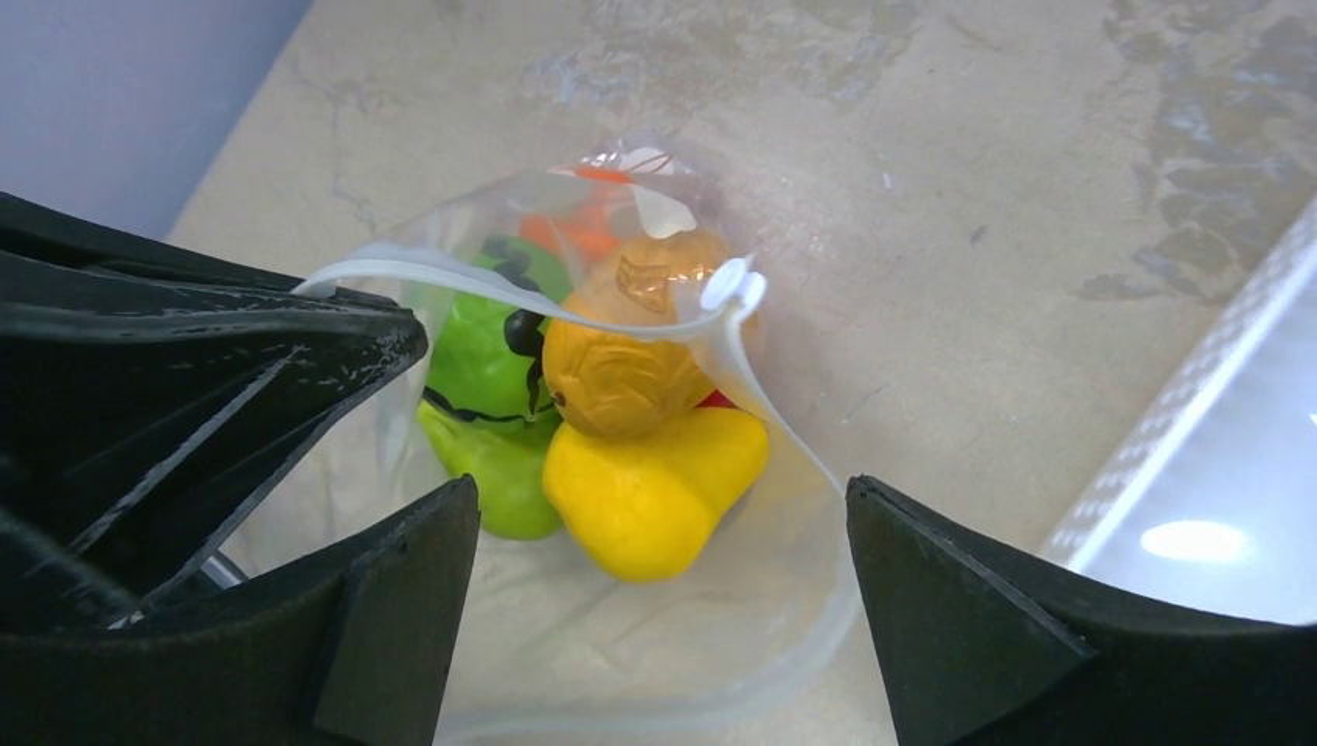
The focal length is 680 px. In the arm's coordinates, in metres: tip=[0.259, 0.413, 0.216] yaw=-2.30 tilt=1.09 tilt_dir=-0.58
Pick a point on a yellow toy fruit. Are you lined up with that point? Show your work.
Yellow toy fruit: at (623, 381)
Where the gripper would land if lowered vertically: (773, 535)
Gap right in the picture ≈ -0.029 m
Gap up in the picture ≈ 0.043 m
Picture right, in the arm's axes = (cos(yaw), sin(yaw)) = (cos(-2.30), sin(-2.30)) = (-0.666, -0.746)
Picture up, in the arm's axes = (-sin(yaw), cos(yaw)) = (0.746, -0.666)
Move = gap right * picture right + gap up * picture up = -0.029 * (-0.666, -0.746) + 0.043 * (0.746, -0.666) = (0.051, -0.007) m
New position = tip + move = (0.259, 0.413) + (0.051, -0.007) = (0.310, 0.406) m
Length of the move = sqrt(0.051^2 + (-0.007)^2) = 0.051 m
Lined up (within 0.02 m)? 0.051 >= 0.02, so no
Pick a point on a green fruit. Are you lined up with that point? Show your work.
Green fruit: at (500, 457)
Where the gripper would land if lowered vertically: (773, 535)
Gap right in the picture ≈ -0.108 m
Gap up in the picture ≈ 0.031 m
Picture right, in the arm's axes = (cos(yaw), sin(yaw)) = (cos(-2.30), sin(-2.30)) = (-0.666, -0.746)
Picture up, in the arm's axes = (-sin(yaw), cos(yaw)) = (0.746, -0.666)
Move = gap right * picture right + gap up * picture up = -0.108 * (-0.666, -0.746) + 0.031 * (0.746, -0.666) = (0.095, 0.060) m
New position = tip + move = (0.259, 0.413) + (0.095, 0.060) = (0.354, 0.473) m
Length of the move = sqrt(0.095^2 + 0.060^2) = 0.112 m
Lined up (within 0.02 m)? 0.112 >= 0.02, so no
